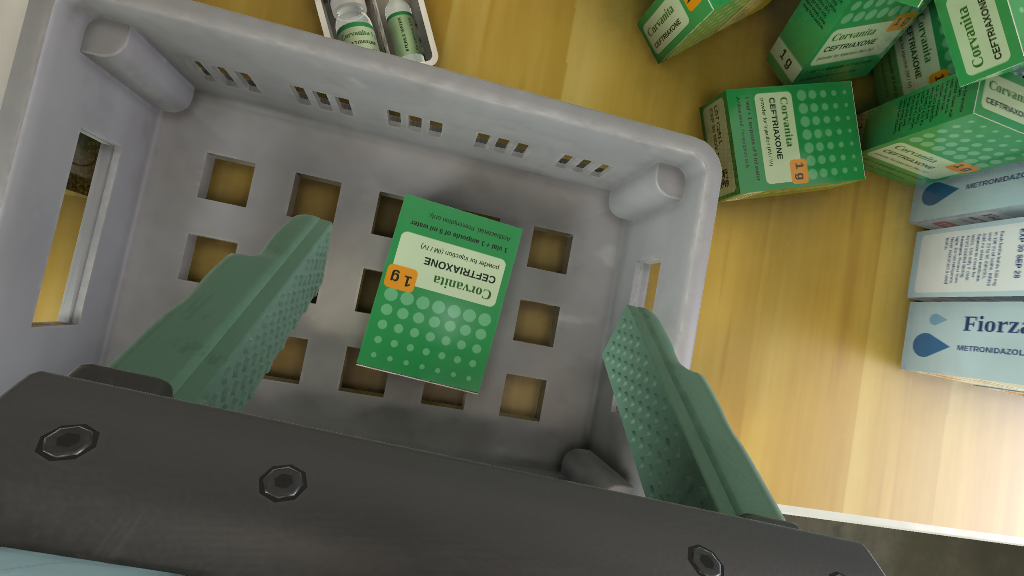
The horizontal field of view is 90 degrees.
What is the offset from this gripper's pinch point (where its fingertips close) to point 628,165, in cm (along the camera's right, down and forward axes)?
(7.3, -6.8, 12.6)

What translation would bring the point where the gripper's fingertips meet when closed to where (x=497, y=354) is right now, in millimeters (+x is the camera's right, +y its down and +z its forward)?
(1, 39, 165)

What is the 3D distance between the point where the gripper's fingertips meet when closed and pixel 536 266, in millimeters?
186

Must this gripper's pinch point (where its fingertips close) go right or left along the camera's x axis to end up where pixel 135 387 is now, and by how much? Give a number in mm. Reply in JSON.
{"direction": "left", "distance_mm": 41}

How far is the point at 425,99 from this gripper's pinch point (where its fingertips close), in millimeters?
130

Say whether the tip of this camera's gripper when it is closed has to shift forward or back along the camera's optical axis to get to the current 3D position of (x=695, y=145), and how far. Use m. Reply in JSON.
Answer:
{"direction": "forward", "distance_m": 0.097}

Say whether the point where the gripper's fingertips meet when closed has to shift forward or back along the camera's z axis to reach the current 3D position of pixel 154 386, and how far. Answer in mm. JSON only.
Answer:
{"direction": "back", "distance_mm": 81}

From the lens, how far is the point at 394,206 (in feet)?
1.05

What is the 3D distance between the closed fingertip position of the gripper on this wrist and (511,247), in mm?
139

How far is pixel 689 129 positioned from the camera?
35.9 cm

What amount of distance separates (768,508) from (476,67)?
30.8 cm

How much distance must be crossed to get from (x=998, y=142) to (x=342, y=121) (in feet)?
1.27

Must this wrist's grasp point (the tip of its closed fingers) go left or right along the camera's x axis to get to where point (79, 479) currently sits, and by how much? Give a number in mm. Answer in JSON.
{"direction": "left", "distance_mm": 30}

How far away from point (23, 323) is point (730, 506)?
0.904 feet

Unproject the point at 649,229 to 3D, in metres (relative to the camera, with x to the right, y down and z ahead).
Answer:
(0.080, -0.034, 0.300)

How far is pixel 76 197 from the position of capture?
11.36 inches

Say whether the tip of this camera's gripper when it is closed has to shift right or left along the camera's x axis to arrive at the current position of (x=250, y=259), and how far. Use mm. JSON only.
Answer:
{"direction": "left", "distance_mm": 46}

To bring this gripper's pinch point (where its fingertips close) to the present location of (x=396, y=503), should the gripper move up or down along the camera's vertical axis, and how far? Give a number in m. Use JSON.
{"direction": "down", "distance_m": 0.022}

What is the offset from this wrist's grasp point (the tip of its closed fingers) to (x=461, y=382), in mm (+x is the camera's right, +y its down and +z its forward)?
(-17, 50, 129)

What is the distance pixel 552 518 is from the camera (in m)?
0.06
